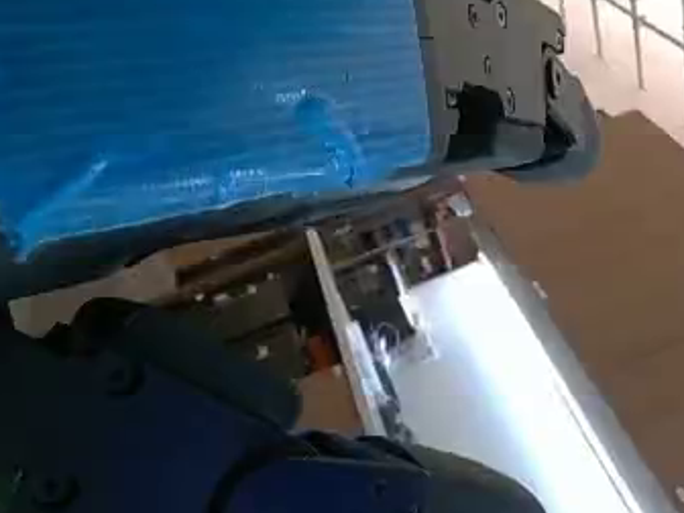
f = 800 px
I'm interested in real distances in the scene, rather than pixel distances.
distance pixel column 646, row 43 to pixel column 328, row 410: 3.08 m.
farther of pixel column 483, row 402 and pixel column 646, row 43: Pixel column 646, row 43.
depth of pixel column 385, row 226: 3.83 m.
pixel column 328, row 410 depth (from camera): 2.65 m.
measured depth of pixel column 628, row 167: 3.54 m.
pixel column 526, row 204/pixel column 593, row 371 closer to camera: Pixel column 593, row 371.
